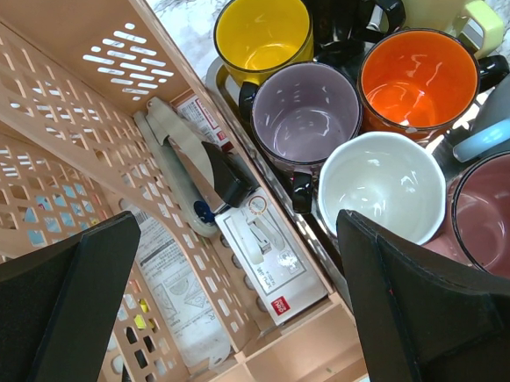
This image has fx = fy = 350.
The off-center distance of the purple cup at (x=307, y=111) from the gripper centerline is 6.4 cm right.
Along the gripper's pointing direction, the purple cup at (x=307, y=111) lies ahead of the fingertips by 19.2 cm.
